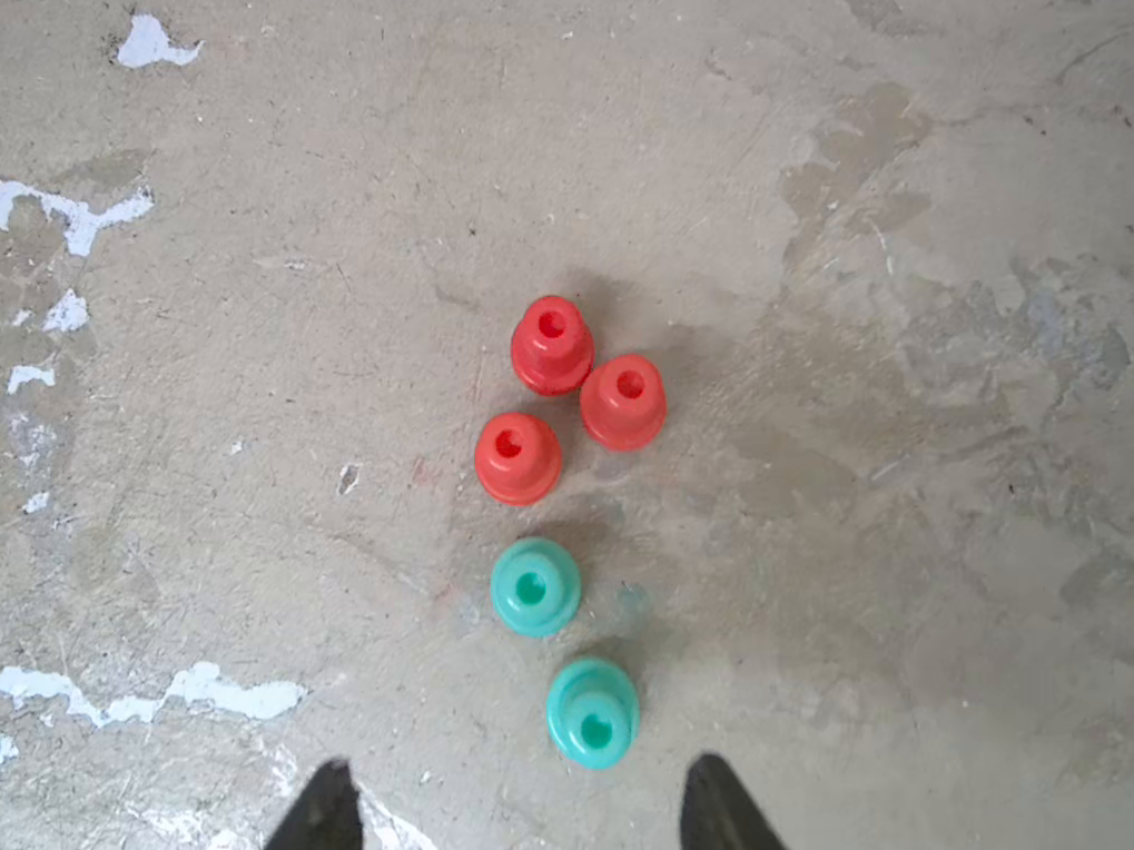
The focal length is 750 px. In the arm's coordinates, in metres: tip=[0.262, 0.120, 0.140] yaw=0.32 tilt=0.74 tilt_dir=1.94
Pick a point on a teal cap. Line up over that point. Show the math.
Teal cap: at (590, 694)
Spot straight below the gripper: (539, 690)
Error right in the image ≈ 0.013 m
Error up in the image ≈ 0.002 m
Image right, in the arm's axes = (cos(yaw), sin(yaw)) = (cos(0.32), sin(0.32)) = (0.949, 0.315)
Image up, in the arm's axes = (-sin(yaw), cos(yaw)) = (-0.315, 0.949)
Move = error right × image right + error up × image up = 0.013 × (0.949, 0.315) + 0.002 × (-0.315, 0.949) = (0.012, 0.006) m
New position = tip + move = (0.262, 0.120) + (0.012, 0.006) = (0.274, 0.126) m
Distance to move = √(0.012² + 0.006²) = 0.013 m
Already lined up (within 0.02 m)? 0.013 < 0.02, so yes
